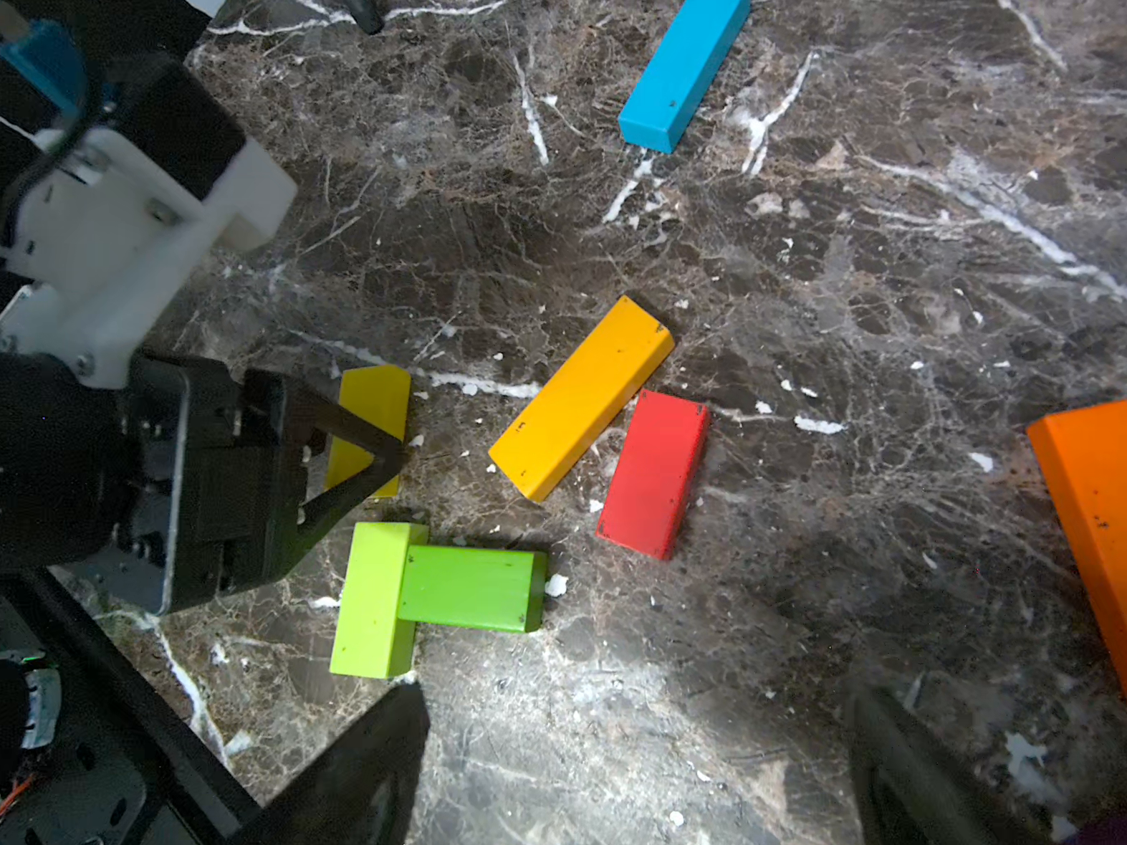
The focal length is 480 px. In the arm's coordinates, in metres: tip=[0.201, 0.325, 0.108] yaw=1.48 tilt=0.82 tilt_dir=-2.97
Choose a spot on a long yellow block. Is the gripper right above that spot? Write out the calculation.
Long yellow block: at (630, 345)
Spot straight below the gripper: (700, 660)
Error right in the picture ≈ -0.023 m
Error up in the picture ≈ 0.117 m
Picture right, in the arm's axes = (cos(yaw), sin(yaw)) = (cos(1.48), sin(1.48)) = (0.091, 0.996)
Picture up, in the arm's axes = (-sin(yaw), cos(yaw)) = (-0.996, 0.091)
Move = error right * picture right + error up * picture up = -0.023 * (0.091, 0.996) + 0.117 * (-0.996, 0.091) = (-0.119, -0.012) m
Goal = tip + move = (0.201, 0.325) + (-0.119, -0.012) = (0.082, 0.313) m
Distance to move = sqrt((-0.119)^2 + (-0.012)^2) = 0.120 m
Lined up (within 0.02 m)? 0.120 >= 0.02, so no
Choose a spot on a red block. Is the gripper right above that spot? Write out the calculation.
Red block: at (648, 491)
Spot straight below the gripper: (700, 660)
Error right in the picture ≈ -0.015 m
Error up in the picture ≈ 0.058 m
Picture right, in the arm's axes = (cos(yaw), sin(yaw)) = (cos(1.48), sin(1.48)) = (0.091, 0.996)
Picture up, in the arm's axes = (-sin(yaw), cos(yaw)) = (-0.996, 0.091)
Move = error right * picture right + error up * picture up = -0.015 * (0.091, 0.996) + 0.058 * (-0.996, 0.091) = (-0.059, -0.010) m
Goal = tip + move = (0.201, 0.325) + (-0.059, -0.010) = (0.142, 0.315) m
Distance to move = sqrt((-0.059)^2 + (-0.010)^2) = 0.060 m
Lined up (within 0.02 m)? 0.060 >= 0.02, so no
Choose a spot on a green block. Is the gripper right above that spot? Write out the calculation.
Green block: at (462, 587)
Spot straight below the gripper: (700, 660)
Error right in the picture ≈ -0.096 m
Error up in the picture ≈ 0.023 m
Picture right, in the arm's axes = (cos(yaw), sin(yaw)) = (cos(1.48), sin(1.48)) = (0.091, 0.996)
Picture up, in the arm's axes = (-sin(yaw), cos(yaw)) = (-0.996, 0.091)
Move = error right * picture right + error up * picture up = -0.096 * (0.091, 0.996) + 0.023 * (-0.996, 0.091) = (-0.032, -0.094) m
Goal = tip + move = (0.201, 0.325) + (-0.032, -0.094) = (0.169, 0.231) m
Distance to move = sqrt((-0.032)^2 + (-0.094)^2) = 0.099 m
Lined up (within 0.02 m)? 0.099 >= 0.02, so no
